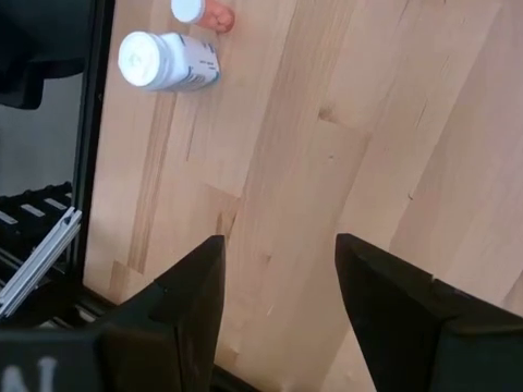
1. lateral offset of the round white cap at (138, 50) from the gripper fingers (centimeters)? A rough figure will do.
9 cm left
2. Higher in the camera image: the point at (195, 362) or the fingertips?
the fingertips
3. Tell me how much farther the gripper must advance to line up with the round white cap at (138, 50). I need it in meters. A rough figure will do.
0.18 m
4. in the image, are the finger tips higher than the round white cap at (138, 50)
no
